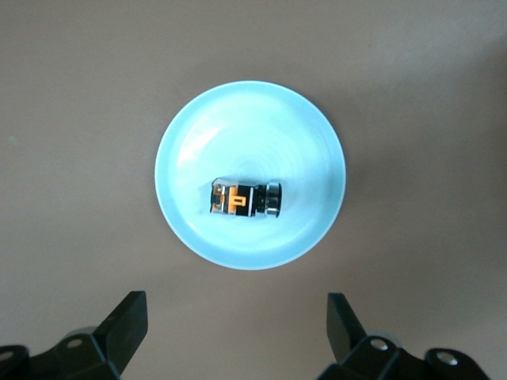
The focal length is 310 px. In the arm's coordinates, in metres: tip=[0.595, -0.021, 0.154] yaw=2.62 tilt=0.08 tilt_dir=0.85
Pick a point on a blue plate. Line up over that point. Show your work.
Blue plate: at (257, 132)
Where the gripper would land: (248, 227)
Gap right in the picture ≈ 0.011 m
Gap up in the picture ≈ 0.099 m
Picture right, in the arm's axes = (cos(yaw), sin(yaw)) = (cos(2.62), sin(2.62)) = (-0.867, 0.498)
Picture up, in the arm's axes = (-sin(yaw), cos(yaw)) = (-0.498, -0.867)
Move = gap right × picture right + gap up × picture up = 0.011 × (-0.867, 0.498) + 0.099 × (-0.498, -0.867) = (-0.059, -0.080) m
Goal = tip + move = (0.595, -0.021) + (-0.059, -0.080) = (0.536, -0.101) m
Distance to move = √((-0.059)² + (-0.080)²) = 0.099 m
Lined up to begin with (within 0.02 m)? 0.099 ≥ 0.02, so no
